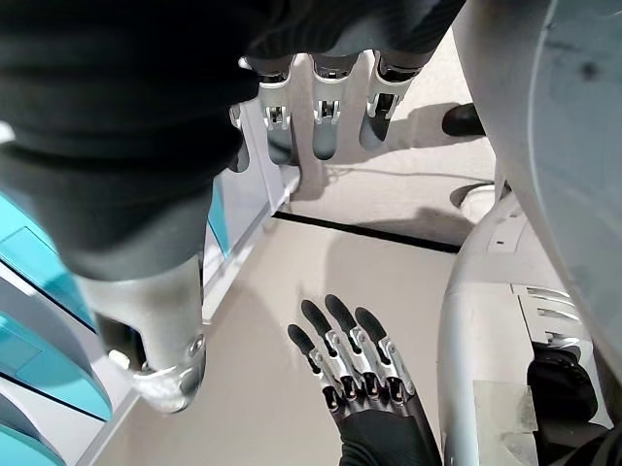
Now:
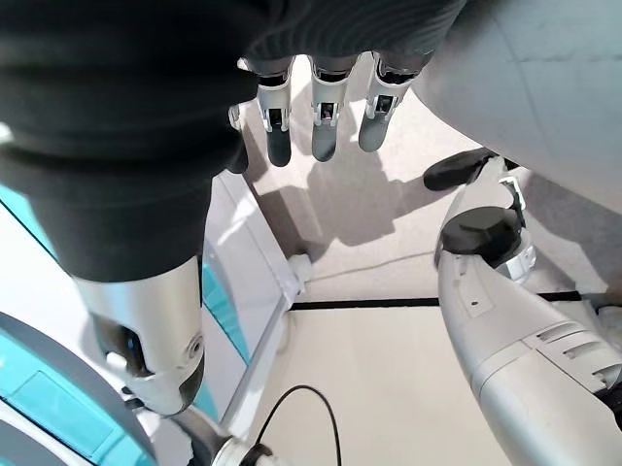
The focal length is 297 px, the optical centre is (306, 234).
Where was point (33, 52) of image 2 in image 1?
on the gripper
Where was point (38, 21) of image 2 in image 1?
on the gripper
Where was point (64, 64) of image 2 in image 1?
on the gripper
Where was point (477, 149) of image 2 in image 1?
hidden
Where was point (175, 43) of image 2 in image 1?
on the gripper
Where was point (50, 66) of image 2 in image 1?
on the gripper
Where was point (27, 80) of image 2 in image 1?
on the gripper
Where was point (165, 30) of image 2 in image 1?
on the gripper
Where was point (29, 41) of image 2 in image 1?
on the gripper
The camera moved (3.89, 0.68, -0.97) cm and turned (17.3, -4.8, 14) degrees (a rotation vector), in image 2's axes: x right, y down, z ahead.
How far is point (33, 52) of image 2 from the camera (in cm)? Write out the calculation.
In image 1: it moves with the camera, so can't triangulate
Estimated depth ≈ 3.8 cm
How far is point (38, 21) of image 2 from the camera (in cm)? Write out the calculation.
In image 1: it moves with the camera, so can't triangulate
Estimated depth ≈ 3.5 cm
